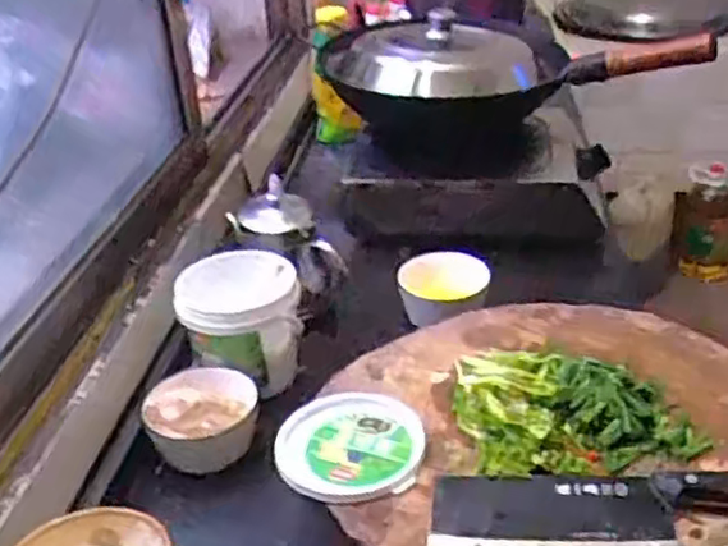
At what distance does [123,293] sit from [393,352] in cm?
28.3

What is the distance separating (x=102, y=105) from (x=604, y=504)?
0.876m

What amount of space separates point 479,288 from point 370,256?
228mm

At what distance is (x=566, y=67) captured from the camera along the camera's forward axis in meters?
1.082

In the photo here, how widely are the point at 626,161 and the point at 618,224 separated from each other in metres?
0.201

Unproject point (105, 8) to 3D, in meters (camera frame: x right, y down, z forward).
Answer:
(-0.325, -0.335, 1.077)

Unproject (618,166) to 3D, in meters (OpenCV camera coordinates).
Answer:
(0.703, -0.293, 2.278)

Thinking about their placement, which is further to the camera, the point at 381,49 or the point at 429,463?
the point at 381,49

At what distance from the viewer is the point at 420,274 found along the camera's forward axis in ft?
3.221

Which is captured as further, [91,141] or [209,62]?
[209,62]

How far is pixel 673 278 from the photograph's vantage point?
2.222m

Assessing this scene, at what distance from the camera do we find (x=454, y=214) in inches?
44.04

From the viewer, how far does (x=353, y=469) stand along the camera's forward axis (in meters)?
0.703

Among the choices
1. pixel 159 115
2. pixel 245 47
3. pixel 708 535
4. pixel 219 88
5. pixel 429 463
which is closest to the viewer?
pixel 708 535

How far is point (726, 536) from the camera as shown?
2.030 feet

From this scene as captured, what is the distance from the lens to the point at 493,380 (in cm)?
73.3

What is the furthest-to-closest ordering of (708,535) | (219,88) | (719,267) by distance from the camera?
(719,267) > (219,88) > (708,535)

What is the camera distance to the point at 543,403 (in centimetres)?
71.3

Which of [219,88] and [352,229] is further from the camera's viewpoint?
[219,88]

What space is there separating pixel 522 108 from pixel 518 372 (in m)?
0.515

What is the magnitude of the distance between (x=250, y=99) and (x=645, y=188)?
1.264 meters

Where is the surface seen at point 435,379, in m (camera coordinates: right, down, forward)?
(0.069, 0.102, 0.804)

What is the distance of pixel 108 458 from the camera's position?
2.507ft
